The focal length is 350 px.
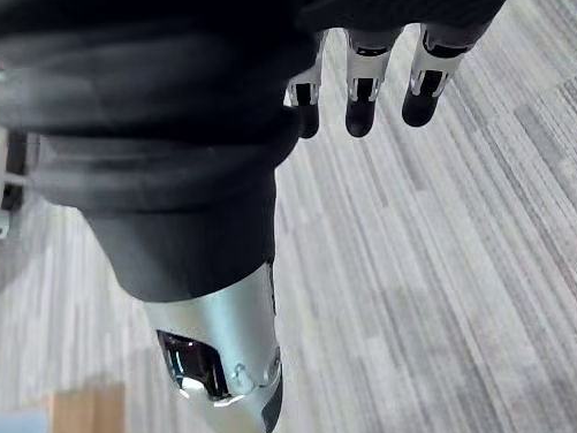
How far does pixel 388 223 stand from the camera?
2.200 feet

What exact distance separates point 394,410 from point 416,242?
0.961 feet

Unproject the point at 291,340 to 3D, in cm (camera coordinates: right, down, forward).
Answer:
(0.9, 26.7, 75.6)

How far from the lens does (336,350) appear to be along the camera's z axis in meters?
0.685

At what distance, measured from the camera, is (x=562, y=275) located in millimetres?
486

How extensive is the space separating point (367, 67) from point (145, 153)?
117 millimetres

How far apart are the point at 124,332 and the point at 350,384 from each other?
0.776 meters

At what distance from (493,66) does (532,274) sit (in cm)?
37.1

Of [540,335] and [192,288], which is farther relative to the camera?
[540,335]

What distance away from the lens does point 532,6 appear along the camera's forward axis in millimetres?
583

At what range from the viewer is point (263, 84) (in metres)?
0.049

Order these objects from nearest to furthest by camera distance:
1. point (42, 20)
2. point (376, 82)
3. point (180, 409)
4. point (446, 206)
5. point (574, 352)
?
point (42, 20) < point (376, 82) < point (574, 352) < point (446, 206) < point (180, 409)

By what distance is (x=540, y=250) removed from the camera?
50.7cm

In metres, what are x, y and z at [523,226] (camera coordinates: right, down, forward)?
(0.369, 0.015, 0.528)

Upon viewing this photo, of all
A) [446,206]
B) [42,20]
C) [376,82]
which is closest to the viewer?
[42,20]

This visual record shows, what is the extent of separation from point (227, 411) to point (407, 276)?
1.975 feet

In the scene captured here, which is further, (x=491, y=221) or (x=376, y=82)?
(x=491, y=221)

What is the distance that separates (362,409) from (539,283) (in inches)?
14.51

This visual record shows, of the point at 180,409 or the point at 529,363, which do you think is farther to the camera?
the point at 180,409

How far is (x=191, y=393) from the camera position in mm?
76

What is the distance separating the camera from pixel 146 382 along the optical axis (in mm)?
1004

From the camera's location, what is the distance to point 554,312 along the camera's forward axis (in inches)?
19.01

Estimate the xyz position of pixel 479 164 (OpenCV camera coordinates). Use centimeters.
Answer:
(33.3, -9.1, 58.8)
